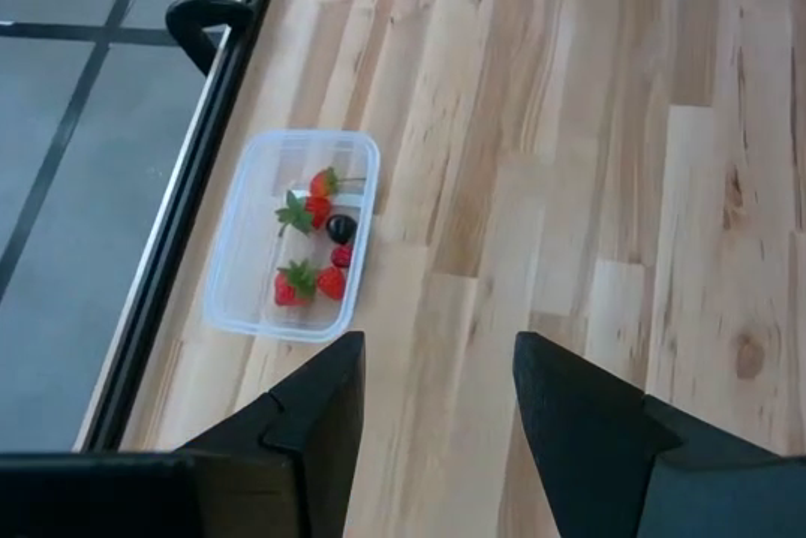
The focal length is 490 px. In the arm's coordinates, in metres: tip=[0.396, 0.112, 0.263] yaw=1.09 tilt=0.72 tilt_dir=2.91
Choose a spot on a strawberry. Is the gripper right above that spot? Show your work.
Strawberry: at (297, 276)
Going straight down, the gripper lands at: (498, 417)
Offset right in the picture: about -0.162 m
Offset up in the picture: about 0.118 m
Picture right, in the arm's axes = (cos(yaw), sin(yaw)) = (cos(1.09), sin(1.09)) = (0.462, 0.887)
Picture up, in the arm's axes = (-sin(yaw), cos(yaw)) = (-0.887, 0.462)
Move = offset right * picture right + offset up * picture up = -0.162 * (0.462, 0.887) + 0.118 * (-0.887, 0.462) = (-0.180, -0.089) m
New position = tip + move = (0.396, 0.112) + (-0.180, -0.089) = (0.216, 0.023) m
Length of the move = sqrt((-0.180)^2 + (-0.089)^2) = 0.201 m
Lined up (within 0.02 m)? 0.201 >= 0.02, so no
